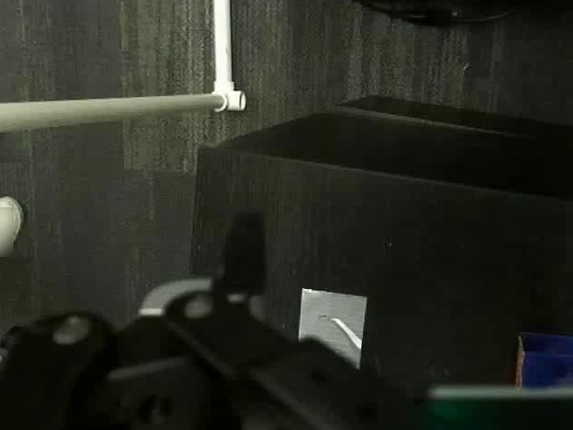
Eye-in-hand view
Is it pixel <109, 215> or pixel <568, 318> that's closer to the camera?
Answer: Pixel <568, 318>
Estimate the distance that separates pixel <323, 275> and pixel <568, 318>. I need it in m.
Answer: About 0.18 metres
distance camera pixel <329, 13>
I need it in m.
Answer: About 1.48 metres
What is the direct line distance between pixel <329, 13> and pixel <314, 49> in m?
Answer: About 0.09 metres
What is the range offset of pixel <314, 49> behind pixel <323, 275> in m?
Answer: About 1.01 metres
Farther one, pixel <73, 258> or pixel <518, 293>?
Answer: Pixel <73, 258>
